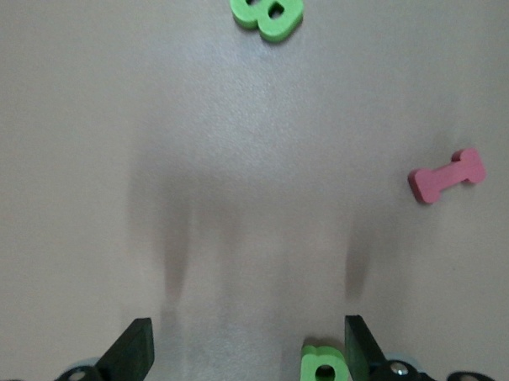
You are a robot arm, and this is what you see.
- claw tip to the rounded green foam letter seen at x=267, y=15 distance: 14.7cm.
